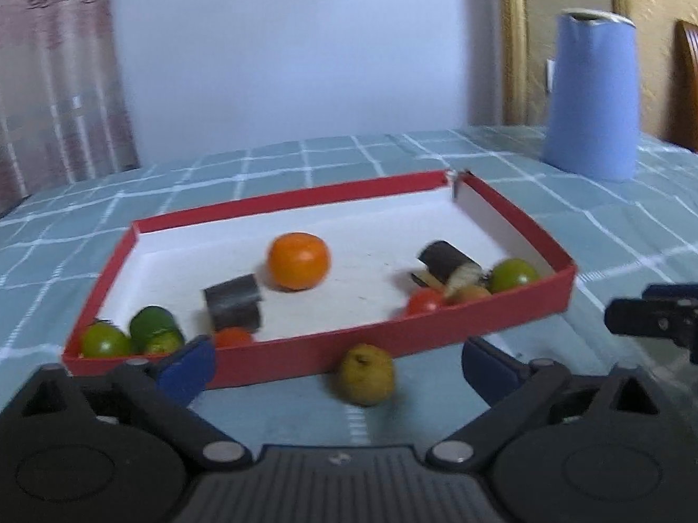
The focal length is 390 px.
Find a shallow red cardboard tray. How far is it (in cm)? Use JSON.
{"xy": [304, 354], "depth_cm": 18.7}
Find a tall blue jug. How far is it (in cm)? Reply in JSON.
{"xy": [593, 107], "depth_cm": 40.7}
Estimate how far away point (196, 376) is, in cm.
11.8
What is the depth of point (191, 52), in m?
1.05
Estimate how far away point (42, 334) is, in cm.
23.5
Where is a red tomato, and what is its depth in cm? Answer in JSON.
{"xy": [427, 300], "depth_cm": 21.7}
